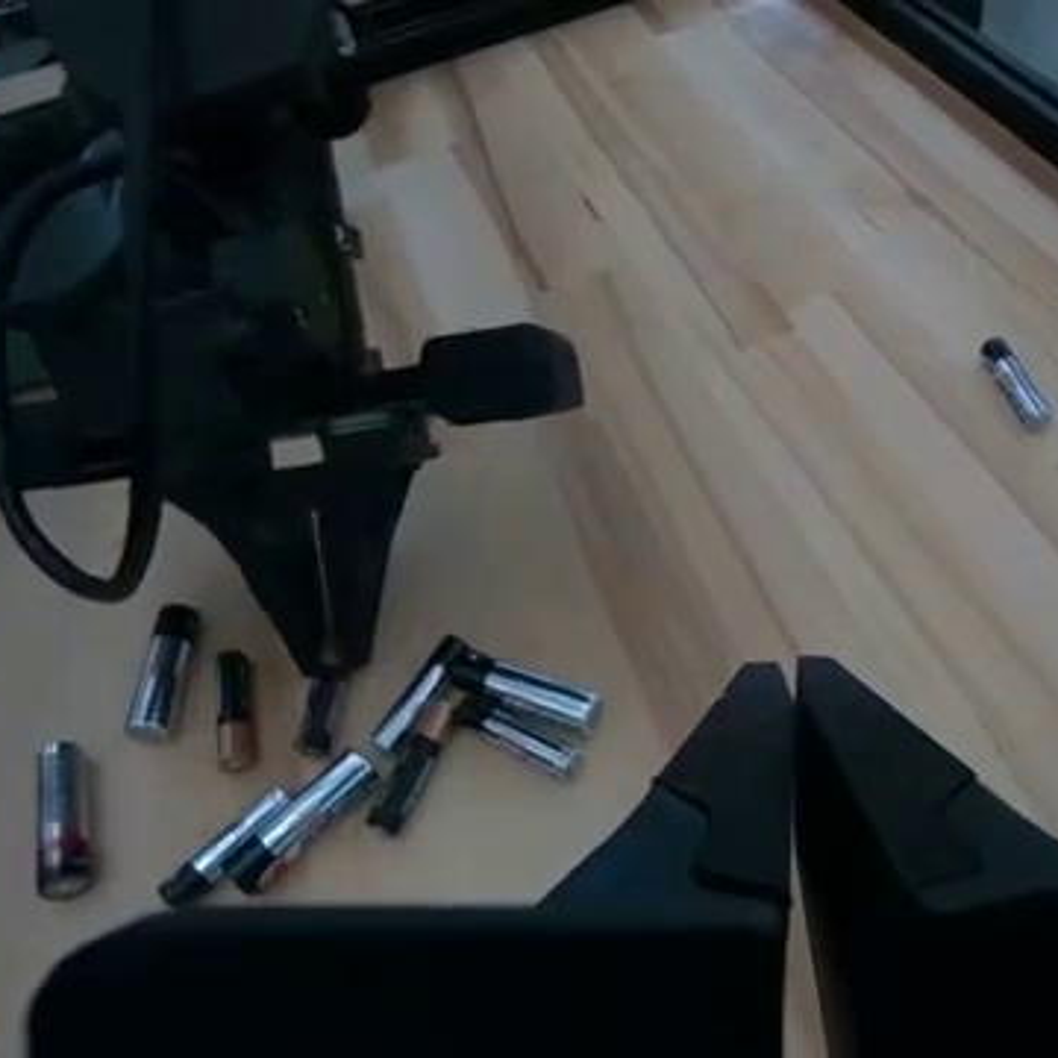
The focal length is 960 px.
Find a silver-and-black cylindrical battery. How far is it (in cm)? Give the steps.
Pixel: (177, 621)
Edge pixels: (146, 742), (178, 608)
Size in pixels = √((178 − 146)² + (742 − 608)²) = 138 px
Physical size ≈ 5.0 cm
Depth = focal length × physical size ÷ size in pixels = 960 × 5.0 ÷ 138 = 34.8 cm
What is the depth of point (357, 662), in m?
0.319
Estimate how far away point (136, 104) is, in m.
0.212
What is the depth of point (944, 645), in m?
0.300
